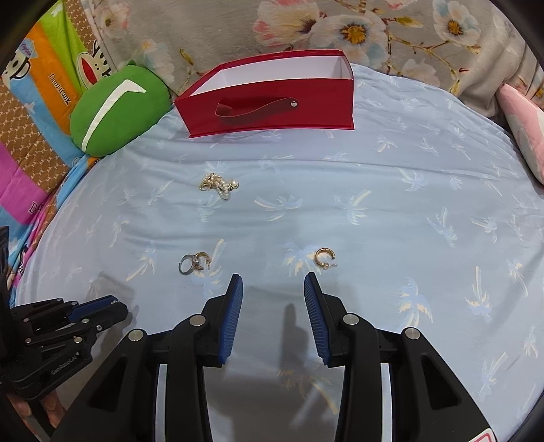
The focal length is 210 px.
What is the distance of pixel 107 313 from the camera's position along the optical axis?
0.426 feet

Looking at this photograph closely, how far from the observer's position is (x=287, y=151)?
28.8 cm

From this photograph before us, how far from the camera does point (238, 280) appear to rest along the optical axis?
0.114 m

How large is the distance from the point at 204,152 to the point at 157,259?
0.203m

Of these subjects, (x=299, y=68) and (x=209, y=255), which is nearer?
(x=209, y=255)

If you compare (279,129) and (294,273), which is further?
(279,129)

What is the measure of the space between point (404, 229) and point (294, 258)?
4.48 inches

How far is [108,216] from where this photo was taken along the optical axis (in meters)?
0.274

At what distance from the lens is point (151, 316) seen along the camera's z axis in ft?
0.536

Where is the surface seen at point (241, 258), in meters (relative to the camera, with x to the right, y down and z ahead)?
(-0.029, 0.027, 0.190)

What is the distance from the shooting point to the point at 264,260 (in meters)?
0.185

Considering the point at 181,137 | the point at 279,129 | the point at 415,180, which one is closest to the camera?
the point at 415,180

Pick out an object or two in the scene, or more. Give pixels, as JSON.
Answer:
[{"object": "gold hoop earring", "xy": [324, 257]}]

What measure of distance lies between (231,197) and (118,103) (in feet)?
1.862

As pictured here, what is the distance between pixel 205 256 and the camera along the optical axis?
19.7 cm

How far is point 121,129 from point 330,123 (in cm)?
57.9

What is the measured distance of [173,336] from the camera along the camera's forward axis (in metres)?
0.066

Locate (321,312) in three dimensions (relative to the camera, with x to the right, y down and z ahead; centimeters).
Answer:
(2.1, 3.7, 8.5)
